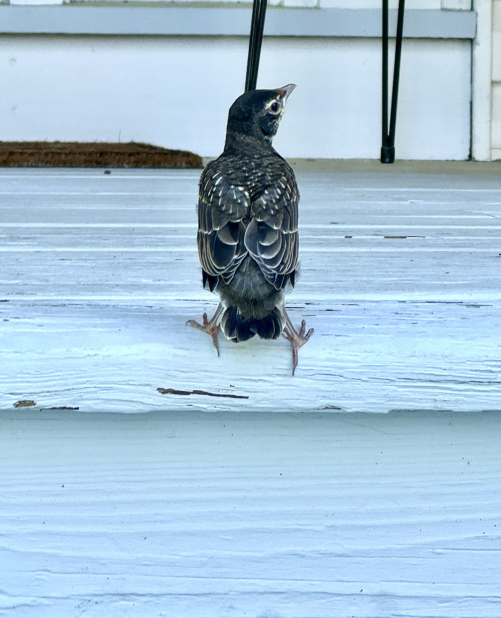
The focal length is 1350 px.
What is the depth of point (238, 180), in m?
0.857
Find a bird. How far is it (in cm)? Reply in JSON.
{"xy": [250, 226], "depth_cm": 81.2}
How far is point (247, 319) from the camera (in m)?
0.779
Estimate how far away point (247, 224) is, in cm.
81.6
